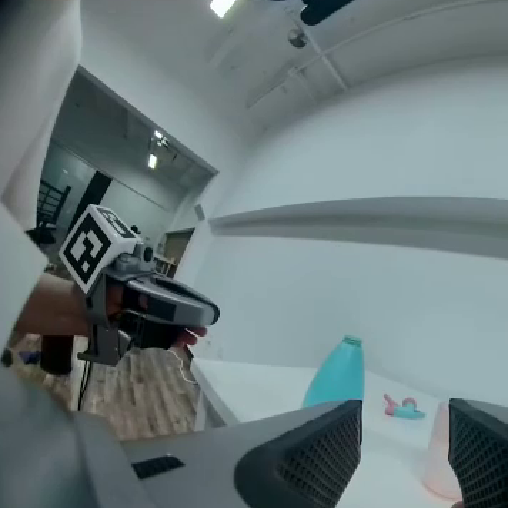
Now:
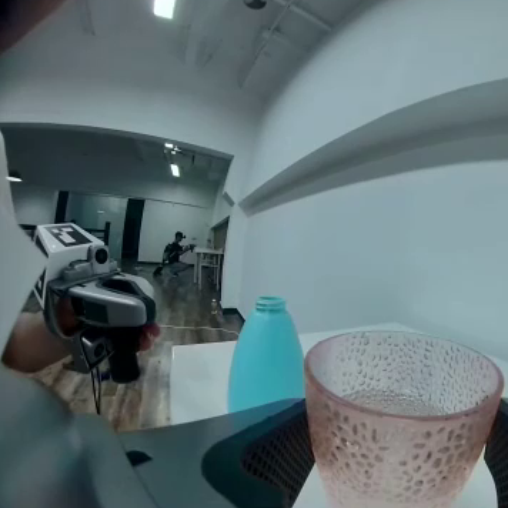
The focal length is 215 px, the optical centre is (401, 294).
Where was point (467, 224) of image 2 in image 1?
[433, 298]
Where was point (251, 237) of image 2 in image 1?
[214, 257]
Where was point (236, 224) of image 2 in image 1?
[199, 239]
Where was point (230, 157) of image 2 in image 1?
[214, 172]
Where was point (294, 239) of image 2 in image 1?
[264, 274]
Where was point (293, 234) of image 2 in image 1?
[264, 269]
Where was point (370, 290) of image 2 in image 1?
[339, 338]
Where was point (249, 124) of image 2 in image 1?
[241, 147]
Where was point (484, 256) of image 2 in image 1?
[443, 324]
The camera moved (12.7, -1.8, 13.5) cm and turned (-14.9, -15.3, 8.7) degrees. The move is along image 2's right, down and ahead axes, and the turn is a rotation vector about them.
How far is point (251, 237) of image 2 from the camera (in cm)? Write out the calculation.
Same point in image 1: (214, 257)
Lens distortion: too large to triangulate
Depth ≈ 222.8 cm
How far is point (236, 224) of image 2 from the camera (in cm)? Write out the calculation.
Same point in image 1: (199, 239)
Lens distortion: too large to triangulate
Depth ≈ 249.8 cm
